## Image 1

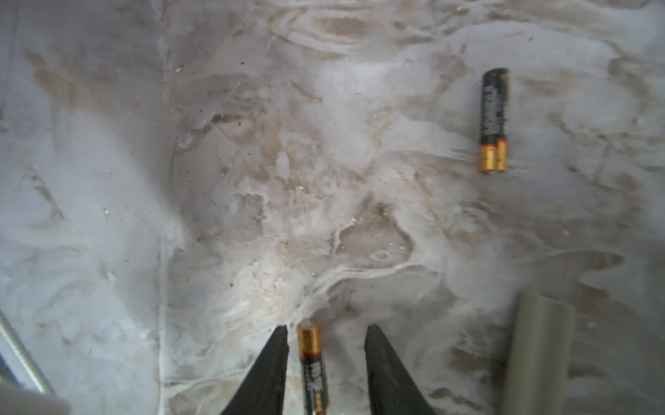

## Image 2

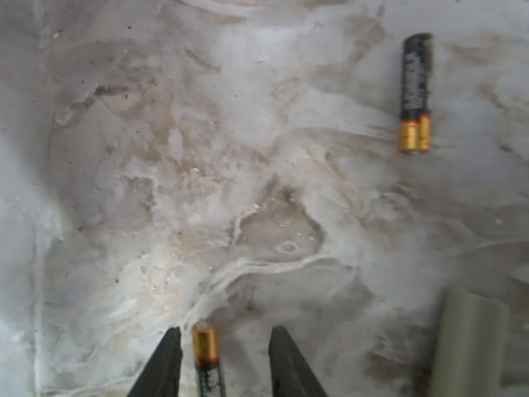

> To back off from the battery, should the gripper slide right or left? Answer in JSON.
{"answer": "left"}
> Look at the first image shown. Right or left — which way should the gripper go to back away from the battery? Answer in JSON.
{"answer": "left"}
